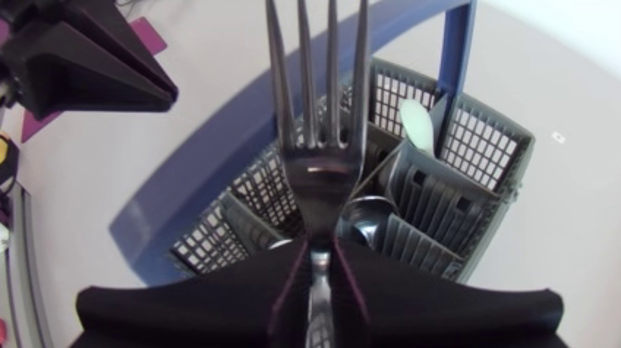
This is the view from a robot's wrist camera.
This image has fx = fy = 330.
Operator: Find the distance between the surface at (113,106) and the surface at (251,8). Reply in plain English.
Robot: The real-world distance between the surface at (113,106) and the surface at (251,8) is approximately 0.558 meters.
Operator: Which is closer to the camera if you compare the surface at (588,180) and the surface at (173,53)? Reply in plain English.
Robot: In this photo, of the surface at (588,180) and the surface at (173,53), the one closer to the camera is the surface at (588,180).
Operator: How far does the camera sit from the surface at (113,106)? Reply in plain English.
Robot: In this image, the depth of the surface at (113,106) is roughly 0.147 meters.
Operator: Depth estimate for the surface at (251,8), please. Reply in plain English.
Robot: From the viewpoint of this photo, the surface at (251,8) is 0.613 meters away.
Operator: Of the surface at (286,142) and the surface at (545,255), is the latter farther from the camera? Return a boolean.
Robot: true
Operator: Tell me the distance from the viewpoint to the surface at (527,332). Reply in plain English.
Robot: The camera sees the surface at (527,332) at a depth of 0.038 meters.
